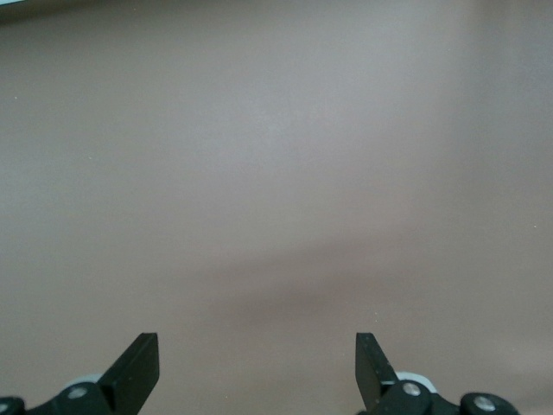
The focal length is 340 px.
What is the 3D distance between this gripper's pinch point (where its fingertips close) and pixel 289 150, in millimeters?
481

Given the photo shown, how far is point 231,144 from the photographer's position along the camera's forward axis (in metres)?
0.612

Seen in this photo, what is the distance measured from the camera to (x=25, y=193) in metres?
0.628

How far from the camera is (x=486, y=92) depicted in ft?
1.952

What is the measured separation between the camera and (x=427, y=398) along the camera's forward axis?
10.0 centimetres

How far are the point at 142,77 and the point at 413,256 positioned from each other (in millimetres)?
599

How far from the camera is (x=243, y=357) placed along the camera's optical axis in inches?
25.94

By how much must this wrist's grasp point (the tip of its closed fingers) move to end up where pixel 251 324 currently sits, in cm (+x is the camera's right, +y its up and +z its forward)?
(-4.3, -15.8, 48.6)

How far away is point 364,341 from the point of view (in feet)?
0.563

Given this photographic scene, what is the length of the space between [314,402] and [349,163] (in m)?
0.477

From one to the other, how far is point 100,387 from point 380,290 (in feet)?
1.943

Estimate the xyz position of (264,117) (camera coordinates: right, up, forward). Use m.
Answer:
(-0.026, 0.170, 0.606)

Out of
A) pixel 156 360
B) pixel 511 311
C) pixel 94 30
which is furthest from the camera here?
pixel 511 311

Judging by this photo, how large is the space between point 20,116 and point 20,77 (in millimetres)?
69

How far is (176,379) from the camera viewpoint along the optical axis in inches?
26.23

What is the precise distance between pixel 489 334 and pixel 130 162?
759 millimetres

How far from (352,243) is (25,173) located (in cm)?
62.7

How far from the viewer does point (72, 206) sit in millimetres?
630

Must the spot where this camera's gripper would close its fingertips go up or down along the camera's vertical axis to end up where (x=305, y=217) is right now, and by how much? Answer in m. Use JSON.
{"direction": "up", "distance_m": 0.051}

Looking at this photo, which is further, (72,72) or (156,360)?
(72,72)

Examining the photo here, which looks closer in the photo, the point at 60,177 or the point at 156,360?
the point at 156,360

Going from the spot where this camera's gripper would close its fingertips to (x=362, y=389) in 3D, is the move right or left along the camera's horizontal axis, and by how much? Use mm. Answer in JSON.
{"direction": "right", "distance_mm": 47}

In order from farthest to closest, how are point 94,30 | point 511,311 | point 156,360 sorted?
point 511,311 > point 94,30 > point 156,360

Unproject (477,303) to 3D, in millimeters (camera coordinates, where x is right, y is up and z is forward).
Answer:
(381, -178, 638)

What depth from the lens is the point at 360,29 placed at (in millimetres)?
586

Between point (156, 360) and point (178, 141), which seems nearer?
point (156, 360)

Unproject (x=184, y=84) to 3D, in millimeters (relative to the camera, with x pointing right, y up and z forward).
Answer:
(-171, 229, 602)
